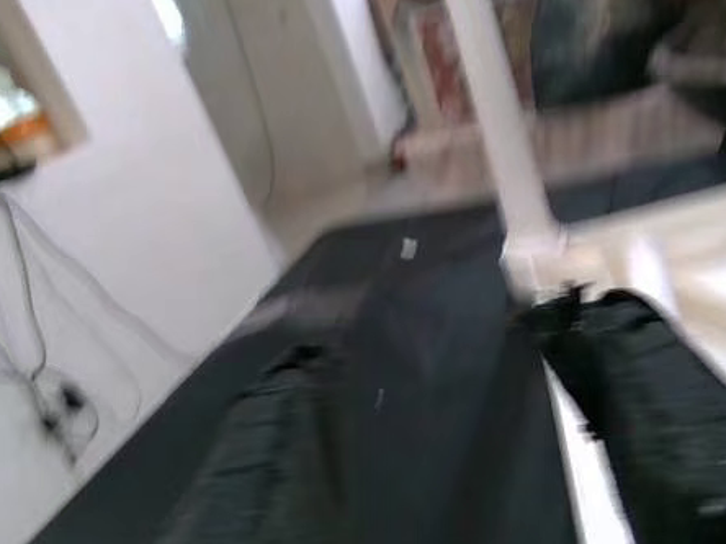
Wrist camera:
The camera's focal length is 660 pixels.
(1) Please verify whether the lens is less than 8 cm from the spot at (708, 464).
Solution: Yes
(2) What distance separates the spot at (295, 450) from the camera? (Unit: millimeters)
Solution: About 74 mm
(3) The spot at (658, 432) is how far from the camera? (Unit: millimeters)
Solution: About 66 mm
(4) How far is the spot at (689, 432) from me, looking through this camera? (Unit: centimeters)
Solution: About 6.4 cm
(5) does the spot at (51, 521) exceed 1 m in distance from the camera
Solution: No
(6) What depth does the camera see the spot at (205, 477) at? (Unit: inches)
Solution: About 2.7 in
